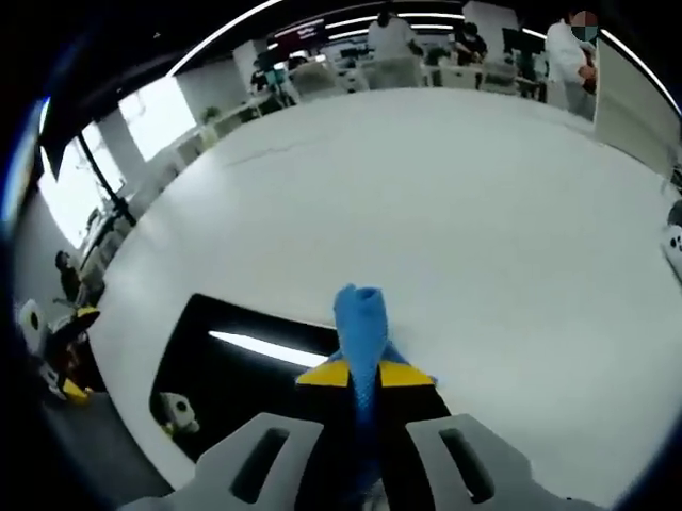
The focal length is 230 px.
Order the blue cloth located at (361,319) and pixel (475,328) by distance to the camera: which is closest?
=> blue cloth located at (361,319)
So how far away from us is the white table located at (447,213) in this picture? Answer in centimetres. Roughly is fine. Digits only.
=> 21
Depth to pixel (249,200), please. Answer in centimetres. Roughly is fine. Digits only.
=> 32
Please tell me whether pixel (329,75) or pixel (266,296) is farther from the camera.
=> pixel (329,75)
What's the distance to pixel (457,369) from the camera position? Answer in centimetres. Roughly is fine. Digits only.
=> 12
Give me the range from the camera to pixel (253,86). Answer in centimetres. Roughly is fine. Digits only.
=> 303
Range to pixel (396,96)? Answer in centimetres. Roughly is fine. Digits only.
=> 61
